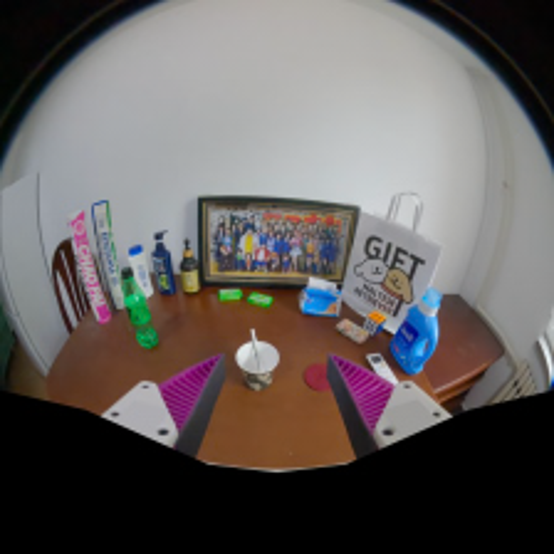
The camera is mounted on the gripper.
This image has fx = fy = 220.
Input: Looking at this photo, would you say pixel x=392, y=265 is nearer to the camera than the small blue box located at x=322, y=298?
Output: Yes.
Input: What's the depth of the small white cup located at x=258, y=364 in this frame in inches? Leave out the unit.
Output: 19.1
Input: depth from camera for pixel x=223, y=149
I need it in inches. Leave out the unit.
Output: 27.2
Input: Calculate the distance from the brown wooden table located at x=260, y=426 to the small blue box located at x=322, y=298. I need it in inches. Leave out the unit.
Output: 18.5
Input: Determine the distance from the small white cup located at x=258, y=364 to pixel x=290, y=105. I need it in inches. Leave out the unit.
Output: 34.2
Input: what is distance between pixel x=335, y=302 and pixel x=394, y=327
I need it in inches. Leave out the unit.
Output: 9.1
